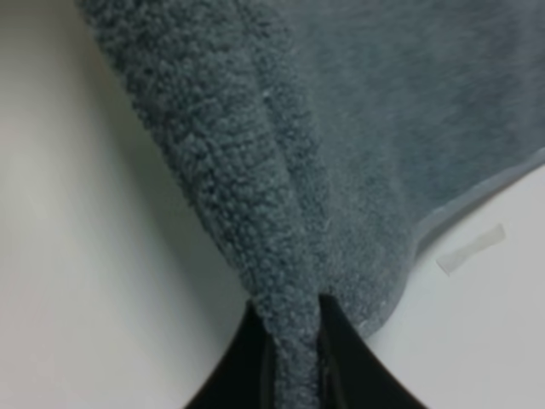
Relative to the camera, point column 500, row 217 sits at a depth of 278 millimetres.
The distance between the lens and the small white tape strip at column 471, row 247 is 275 millimetres.
The depth at point column 215, row 275 is 243 millimetres.
The depth at point column 427, row 257 is 270 millimetres.
